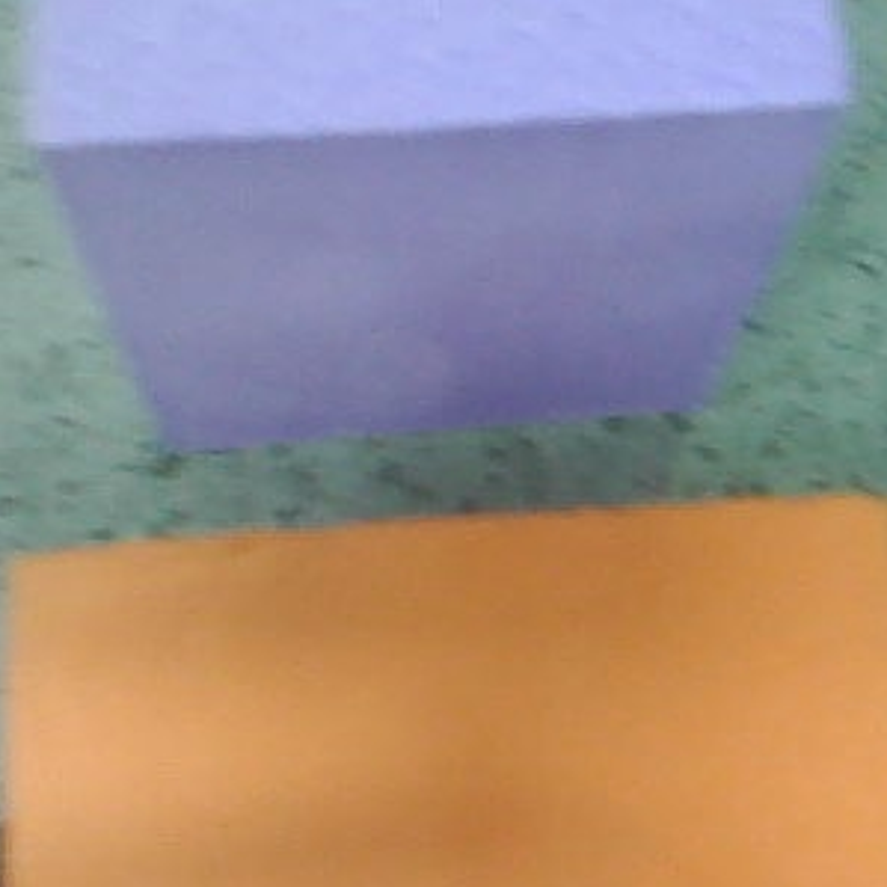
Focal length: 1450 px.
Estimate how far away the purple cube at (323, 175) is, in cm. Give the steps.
Real span ≈ 5.9 cm
Opposite edges: (54, 175), (811, 175)
Span in pixels = 811 - 54 = 757 px
Depth = focal length * real span / span in pixels = 1450 * 5.9 / 757 = 11.3 cm
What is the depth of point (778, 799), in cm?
9.3
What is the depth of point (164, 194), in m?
0.111
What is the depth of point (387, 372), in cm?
14.6
